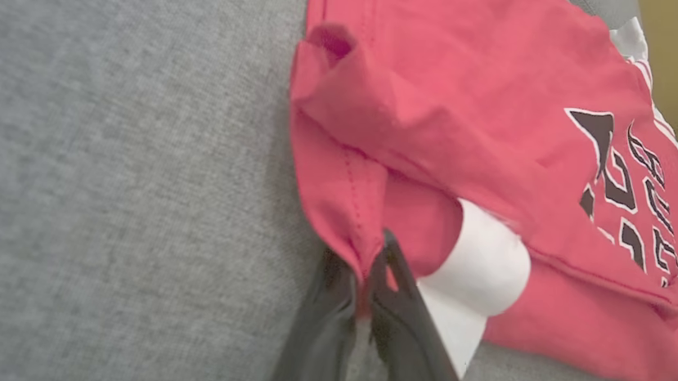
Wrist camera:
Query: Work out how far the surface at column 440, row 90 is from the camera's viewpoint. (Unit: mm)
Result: Close to 137 millimeters.
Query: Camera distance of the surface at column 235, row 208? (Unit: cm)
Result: Around 9.0 centimeters.
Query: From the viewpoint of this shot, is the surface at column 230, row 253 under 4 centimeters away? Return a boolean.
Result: false
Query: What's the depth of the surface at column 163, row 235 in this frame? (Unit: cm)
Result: I'd estimate 8.1 centimeters.
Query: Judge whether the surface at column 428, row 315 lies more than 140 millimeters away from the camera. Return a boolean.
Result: false
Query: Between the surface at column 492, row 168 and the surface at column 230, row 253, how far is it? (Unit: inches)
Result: Approximately 2.9 inches.
